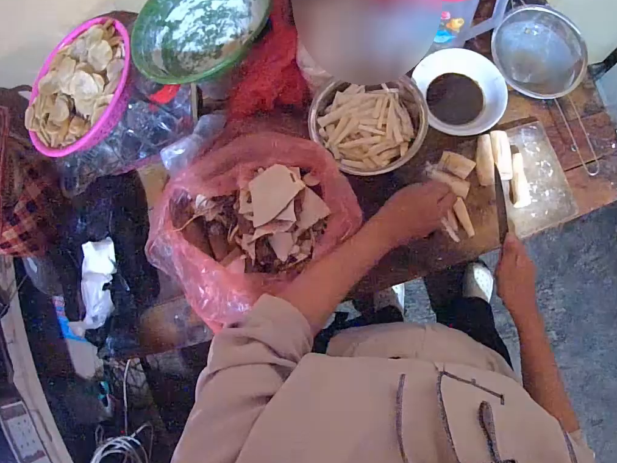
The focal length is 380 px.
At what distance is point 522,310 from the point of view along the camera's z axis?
1.377 ft

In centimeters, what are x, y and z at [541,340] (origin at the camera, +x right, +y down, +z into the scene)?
(28.4, 14.9, 39.7)

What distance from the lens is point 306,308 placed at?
478 mm

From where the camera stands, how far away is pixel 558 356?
1160 mm

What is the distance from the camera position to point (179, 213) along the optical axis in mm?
621

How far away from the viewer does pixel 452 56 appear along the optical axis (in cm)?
53.1

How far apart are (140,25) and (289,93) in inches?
11.94

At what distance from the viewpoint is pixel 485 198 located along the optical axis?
543 mm

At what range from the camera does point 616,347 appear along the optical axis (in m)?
1.085

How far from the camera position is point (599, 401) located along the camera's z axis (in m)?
1.093

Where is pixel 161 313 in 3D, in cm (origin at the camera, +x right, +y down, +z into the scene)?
(-26.8, 14.5, 62.0)

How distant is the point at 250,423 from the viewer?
0.251 m

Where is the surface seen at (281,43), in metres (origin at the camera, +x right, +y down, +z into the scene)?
(-0.056, -0.278, 0.522)
